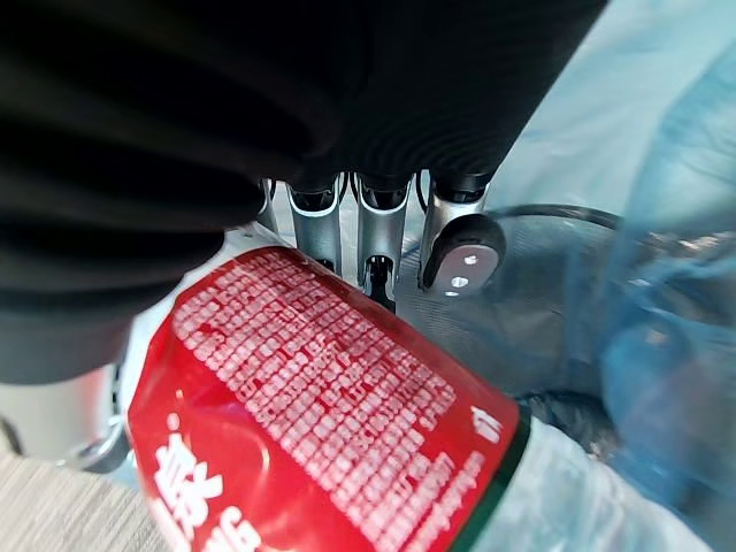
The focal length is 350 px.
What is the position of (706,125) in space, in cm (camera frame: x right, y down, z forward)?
(20.0, -9.4, 19.3)

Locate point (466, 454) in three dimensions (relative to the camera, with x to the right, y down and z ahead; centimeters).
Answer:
(2.1, 3.1, 6.5)

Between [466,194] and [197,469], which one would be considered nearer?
[197,469]

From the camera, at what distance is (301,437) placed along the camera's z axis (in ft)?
0.215

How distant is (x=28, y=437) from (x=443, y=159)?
10.4cm

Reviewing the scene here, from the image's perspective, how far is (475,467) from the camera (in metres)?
0.064

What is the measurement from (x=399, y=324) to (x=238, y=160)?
2.05 inches

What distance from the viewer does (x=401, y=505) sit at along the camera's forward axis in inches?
2.41

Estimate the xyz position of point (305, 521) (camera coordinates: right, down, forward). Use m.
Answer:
(-0.009, 0.040, 0.060)

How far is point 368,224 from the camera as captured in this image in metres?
0.120

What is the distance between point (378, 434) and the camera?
66 mm

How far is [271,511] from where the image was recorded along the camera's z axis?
0.203 ft

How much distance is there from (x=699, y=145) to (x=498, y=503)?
0.853 ft

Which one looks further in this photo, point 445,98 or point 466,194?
point 466,194

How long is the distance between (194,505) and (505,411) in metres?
0.065

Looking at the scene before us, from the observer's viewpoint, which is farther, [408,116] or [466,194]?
[466,194]

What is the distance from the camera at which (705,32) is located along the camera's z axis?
15.6cm

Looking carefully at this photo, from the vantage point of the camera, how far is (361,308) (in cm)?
8.6

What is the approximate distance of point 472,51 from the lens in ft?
0.161
